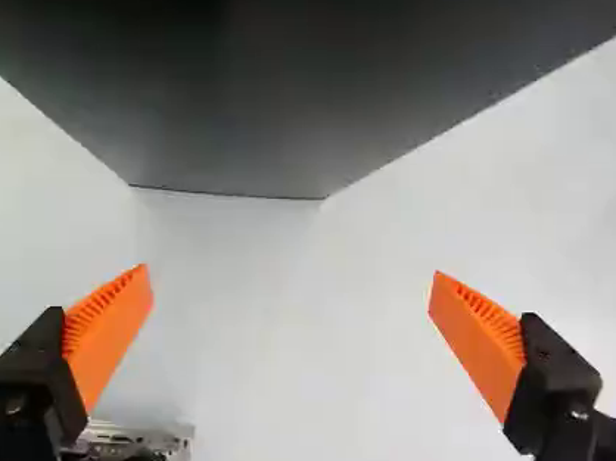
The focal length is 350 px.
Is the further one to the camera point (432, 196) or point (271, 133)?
point (432, 196)

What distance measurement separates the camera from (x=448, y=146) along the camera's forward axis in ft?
3.253

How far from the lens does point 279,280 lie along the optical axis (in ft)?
2.745

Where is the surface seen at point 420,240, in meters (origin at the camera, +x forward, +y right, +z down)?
(0.938, 0.292, 0.024)

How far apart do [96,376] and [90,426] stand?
704mm

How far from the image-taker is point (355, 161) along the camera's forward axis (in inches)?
20.47

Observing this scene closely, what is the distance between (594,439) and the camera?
10.5 cm

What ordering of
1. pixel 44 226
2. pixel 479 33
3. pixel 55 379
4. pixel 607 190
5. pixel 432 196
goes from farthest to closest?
pixel 607 190 → pixel 432 196 → pixel 44 226 → pixel 479 33 → pixel 55 379

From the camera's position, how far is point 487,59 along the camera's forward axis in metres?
0.263

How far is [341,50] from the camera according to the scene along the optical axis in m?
0.254

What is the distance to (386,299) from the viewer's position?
0.898 m

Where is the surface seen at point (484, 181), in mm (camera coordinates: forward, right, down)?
(1009, 496, -140)

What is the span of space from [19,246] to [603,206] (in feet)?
5.116

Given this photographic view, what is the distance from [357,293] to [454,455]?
45.4cm

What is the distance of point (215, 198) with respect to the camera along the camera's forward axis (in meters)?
0.817

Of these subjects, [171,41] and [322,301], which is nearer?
[171,41]

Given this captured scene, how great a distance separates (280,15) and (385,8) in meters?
0.066

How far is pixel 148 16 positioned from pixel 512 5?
0.231 meters

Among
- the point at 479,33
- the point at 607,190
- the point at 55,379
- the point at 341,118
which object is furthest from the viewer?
the point at 607,190

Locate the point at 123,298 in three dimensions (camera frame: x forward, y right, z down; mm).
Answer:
(150, -79, 29)

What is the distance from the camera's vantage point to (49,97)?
340 mm

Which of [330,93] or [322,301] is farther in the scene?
[322,301]

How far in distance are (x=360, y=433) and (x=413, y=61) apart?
32.86 inches
